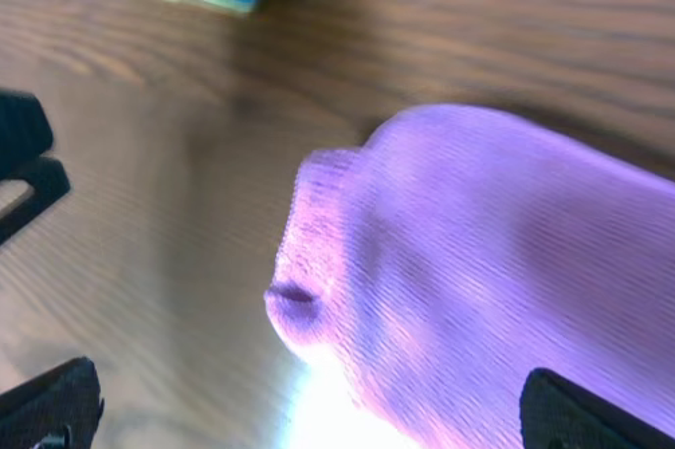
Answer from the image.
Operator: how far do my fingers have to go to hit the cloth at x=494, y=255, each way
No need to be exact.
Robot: You'd move 65 mm to the right, 3 mm up and 64 mm forward.
